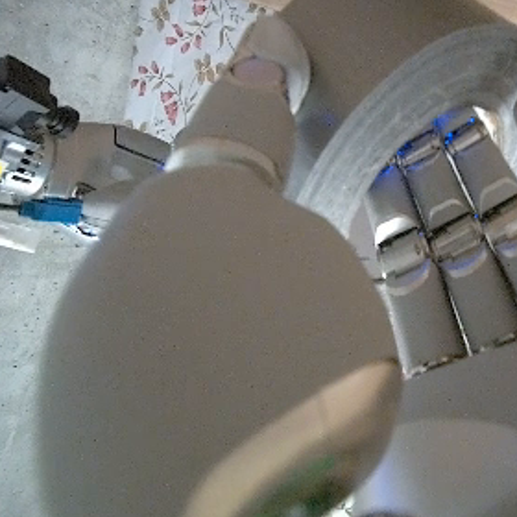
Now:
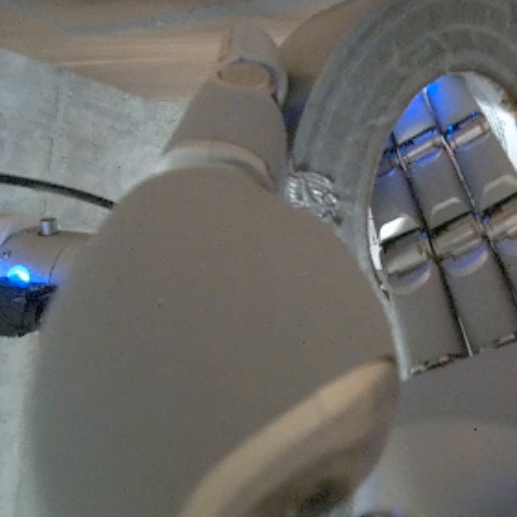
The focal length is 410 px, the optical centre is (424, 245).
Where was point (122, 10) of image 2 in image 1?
out of view
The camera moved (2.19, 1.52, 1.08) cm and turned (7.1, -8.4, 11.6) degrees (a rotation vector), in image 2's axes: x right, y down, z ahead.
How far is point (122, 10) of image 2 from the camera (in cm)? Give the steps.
In image 1: out of view, so can't triangulate
Depth ≈ 43.7 cm
